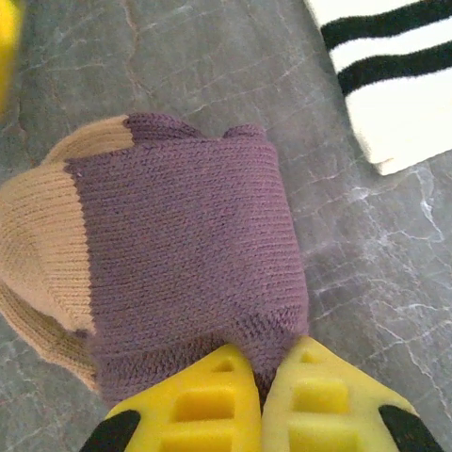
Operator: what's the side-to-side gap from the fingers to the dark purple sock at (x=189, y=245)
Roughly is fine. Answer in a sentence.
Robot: Seen from the wrist camera, the dark purple sock at (x=189, y=245) is offset from the fingertips by 0.02 meters to the left.
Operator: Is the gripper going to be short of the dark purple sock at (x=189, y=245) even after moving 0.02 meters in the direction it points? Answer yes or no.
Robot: No
